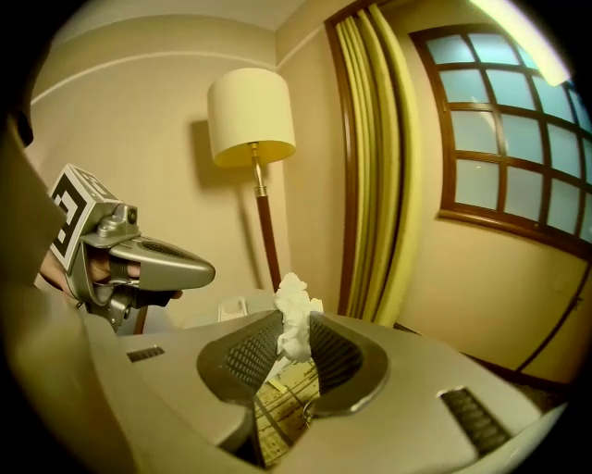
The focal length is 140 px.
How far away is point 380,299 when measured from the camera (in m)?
0.659

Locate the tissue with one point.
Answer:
[294,297]

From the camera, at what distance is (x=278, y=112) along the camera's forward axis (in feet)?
1.511

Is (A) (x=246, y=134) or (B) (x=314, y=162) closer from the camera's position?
(A) (x=246, y=134)

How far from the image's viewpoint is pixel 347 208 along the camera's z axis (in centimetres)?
66.9

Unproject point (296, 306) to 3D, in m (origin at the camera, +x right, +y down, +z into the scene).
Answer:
(-0.001, 0.050, 0.099)

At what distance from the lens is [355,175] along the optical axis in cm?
60.4

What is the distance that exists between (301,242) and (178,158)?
39.25 inches

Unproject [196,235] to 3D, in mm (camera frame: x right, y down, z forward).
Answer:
(-630, -27, 763)

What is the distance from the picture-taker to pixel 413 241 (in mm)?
514

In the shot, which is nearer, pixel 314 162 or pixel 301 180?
pixel 314 162

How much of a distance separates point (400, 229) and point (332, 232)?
0.378 metres

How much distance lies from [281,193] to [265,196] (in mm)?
407

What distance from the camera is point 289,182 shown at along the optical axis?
3.309ft

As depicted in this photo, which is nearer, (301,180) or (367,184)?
(367,184)

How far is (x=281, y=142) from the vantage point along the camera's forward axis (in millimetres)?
511

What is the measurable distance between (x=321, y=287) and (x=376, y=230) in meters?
0.598

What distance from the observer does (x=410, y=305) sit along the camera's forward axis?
0.747 m
